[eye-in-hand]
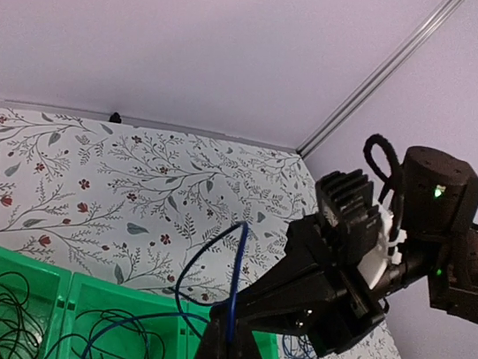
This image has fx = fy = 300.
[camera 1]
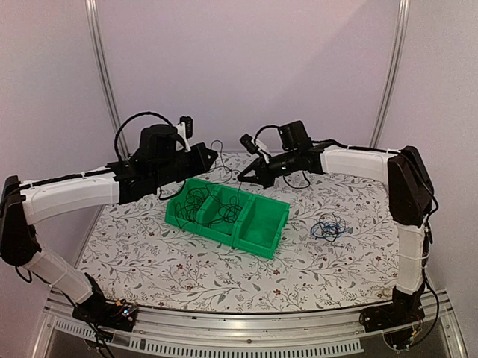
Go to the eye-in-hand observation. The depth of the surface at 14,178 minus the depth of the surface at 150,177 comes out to -15.2 cm.
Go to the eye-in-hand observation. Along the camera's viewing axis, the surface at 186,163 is 54.6 cm out.
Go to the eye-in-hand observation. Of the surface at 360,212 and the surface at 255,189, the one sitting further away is the surface at 255,189.
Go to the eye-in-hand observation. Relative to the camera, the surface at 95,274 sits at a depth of 32.5 cm.
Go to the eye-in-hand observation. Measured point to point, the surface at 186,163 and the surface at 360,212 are 44.2 cm apart.
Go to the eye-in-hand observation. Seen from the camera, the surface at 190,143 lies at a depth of 58.7 cm.
